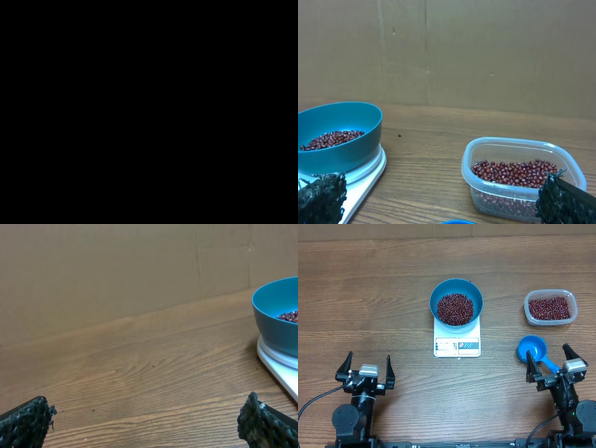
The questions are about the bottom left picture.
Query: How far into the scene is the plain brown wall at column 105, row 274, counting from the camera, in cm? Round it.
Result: The depth is 56 centimetres.
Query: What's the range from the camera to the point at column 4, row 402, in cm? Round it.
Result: The point at column 4, row 402 sits about 39 centimetres away.
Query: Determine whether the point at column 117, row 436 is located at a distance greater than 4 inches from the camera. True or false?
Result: true
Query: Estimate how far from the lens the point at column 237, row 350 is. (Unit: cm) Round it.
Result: Roughly 37 centimetres.
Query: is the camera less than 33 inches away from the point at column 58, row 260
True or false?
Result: true
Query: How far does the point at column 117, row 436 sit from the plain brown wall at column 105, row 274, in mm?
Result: approx 429 millimetres
